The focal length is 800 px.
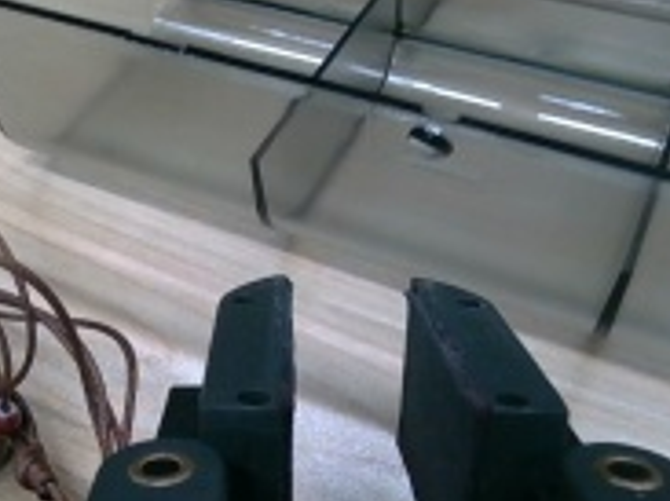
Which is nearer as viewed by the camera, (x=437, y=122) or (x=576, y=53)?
(x=437, y=122)

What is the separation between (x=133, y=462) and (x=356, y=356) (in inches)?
2.82

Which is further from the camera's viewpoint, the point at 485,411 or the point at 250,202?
the point at 250,202

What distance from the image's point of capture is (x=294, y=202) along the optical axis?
0.138 meters

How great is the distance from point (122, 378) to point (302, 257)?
40 mm

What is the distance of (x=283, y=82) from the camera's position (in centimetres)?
11.3

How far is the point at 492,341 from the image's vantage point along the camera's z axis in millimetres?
85

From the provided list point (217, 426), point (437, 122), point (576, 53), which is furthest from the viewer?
point (576, 53)

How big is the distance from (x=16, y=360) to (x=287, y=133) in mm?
63

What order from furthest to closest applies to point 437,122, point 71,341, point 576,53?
1. point 576,53
2. point 71,341
3. point 437,122

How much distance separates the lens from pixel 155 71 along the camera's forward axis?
0.124 meters

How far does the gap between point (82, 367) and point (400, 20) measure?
10.3cm

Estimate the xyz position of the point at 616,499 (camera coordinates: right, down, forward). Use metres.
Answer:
(0.023, 0.020, 0.065)

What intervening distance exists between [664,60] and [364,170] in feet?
0.304

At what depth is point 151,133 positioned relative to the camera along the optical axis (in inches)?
5.53

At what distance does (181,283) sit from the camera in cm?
14.8

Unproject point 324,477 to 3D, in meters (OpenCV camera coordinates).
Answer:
(-0.002, 0.036, 0.122)

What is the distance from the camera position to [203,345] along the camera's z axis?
0.138 metres

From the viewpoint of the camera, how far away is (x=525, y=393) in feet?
0.244

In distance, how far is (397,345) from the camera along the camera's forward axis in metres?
0.138

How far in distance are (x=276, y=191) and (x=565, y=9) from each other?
0.100 m

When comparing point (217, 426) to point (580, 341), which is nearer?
point (217, 426)

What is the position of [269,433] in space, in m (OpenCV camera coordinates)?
(-0.006, 0.017, 0.071)
